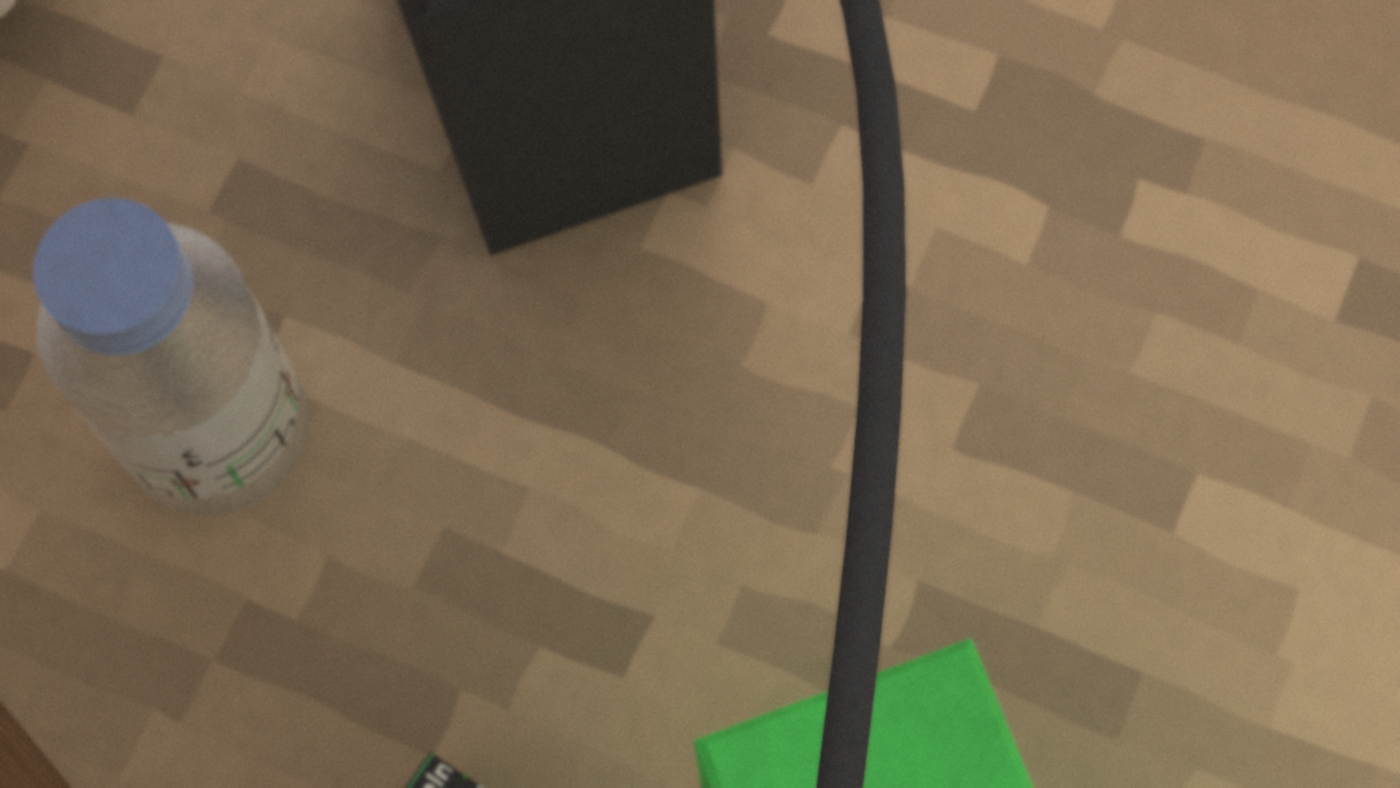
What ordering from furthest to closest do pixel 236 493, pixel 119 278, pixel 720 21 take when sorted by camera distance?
pixel 720 21
pixel 236 493
pixel 119 278

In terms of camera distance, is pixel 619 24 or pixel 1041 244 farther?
pixel 1041 244

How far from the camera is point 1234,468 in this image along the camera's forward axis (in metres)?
0.587

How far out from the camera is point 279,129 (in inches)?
24.54

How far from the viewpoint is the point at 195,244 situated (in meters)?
0.526

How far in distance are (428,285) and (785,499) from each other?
10.5 centimetres

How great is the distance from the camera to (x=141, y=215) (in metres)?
0.504

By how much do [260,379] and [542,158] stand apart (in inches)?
3.28

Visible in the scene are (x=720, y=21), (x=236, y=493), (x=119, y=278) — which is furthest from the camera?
(x=720, y=21)

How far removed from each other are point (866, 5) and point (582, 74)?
14.7 centimetres

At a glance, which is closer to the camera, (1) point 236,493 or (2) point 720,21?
(1) point 236,493

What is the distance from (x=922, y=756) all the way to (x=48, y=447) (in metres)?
0.247

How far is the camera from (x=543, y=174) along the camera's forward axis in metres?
0.576

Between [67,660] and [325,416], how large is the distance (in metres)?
0.084

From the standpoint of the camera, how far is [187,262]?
51.0 cm

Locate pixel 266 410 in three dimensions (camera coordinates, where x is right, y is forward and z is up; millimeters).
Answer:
(-99, 557, -4)

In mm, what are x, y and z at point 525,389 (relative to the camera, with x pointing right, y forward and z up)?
(-43, 598, 1)

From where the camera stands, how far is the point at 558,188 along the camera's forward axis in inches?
23.07

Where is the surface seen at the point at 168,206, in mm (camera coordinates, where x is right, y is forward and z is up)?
(-134, 617, 47)

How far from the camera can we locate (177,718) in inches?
22.59

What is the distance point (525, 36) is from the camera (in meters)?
0.512

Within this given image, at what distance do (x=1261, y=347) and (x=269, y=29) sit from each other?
0.265m

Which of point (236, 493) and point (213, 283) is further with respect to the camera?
point (236, 493)
